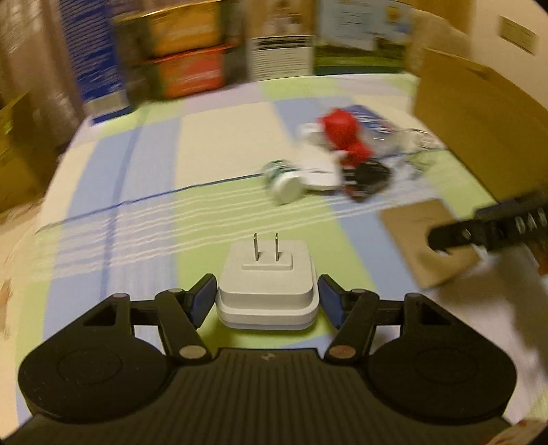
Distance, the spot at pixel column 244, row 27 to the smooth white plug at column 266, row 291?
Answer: Approximately 43.6 cm.
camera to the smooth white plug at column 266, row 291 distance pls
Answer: Approximately 13.2 cm.
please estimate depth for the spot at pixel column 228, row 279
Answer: Approximately 14.0 cm.
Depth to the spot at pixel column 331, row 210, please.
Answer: Approximately 23.3 cm.
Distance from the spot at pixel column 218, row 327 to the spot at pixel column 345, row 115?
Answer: Approximately 23.3 cm.
